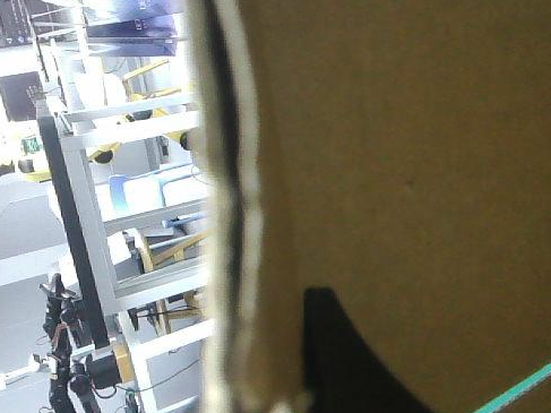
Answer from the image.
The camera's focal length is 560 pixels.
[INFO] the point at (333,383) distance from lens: 8 centimeters
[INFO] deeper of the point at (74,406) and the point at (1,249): the point at (1,249)
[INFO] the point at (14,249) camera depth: 456 centimeters
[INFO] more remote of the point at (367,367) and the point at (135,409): the point at (135,409)
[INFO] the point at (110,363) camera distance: 222 centimeters
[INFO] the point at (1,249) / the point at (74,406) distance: 261 centimeters
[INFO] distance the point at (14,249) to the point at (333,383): 495 centimeters
